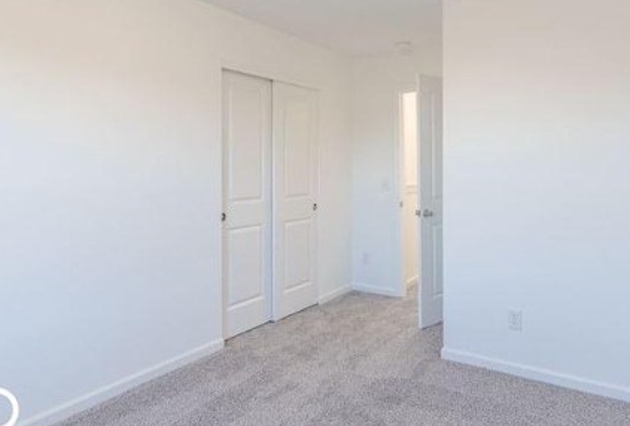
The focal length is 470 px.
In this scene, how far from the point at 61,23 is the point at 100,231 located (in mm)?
1097

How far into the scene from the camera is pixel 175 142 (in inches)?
118

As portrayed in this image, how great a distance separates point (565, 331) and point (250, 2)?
9.27ft

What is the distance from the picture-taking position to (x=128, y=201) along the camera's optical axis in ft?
9.07

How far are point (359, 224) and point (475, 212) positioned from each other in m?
1.89

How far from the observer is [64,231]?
8.14 ft

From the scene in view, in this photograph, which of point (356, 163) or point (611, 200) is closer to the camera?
point (611, 200)

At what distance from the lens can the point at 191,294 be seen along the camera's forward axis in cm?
319

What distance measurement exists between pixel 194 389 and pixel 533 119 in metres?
2.51

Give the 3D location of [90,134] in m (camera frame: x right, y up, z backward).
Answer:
(-1.19, 0.43, -2.55)

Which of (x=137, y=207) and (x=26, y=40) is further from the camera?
(x=137, y=207)

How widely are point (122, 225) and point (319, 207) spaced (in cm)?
196

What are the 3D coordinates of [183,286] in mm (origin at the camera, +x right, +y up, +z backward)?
(-834, -461, -3134)

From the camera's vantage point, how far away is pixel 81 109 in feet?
8.21

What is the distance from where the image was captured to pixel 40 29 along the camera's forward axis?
2.30 metres

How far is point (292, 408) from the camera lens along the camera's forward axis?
8.38 ft

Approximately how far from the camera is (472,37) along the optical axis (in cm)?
283

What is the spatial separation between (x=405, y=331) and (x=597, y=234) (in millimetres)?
1601

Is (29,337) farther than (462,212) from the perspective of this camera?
No

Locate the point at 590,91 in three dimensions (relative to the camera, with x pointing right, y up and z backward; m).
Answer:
(1.54, 0.68, -2.48)

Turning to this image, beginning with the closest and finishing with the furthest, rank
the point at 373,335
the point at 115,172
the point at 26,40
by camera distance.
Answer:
the point at 26,40, the point at 115,172, the point at 373,335

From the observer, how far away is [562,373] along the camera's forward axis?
2.73 metres

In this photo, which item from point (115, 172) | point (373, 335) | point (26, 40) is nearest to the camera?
point (26, 40)
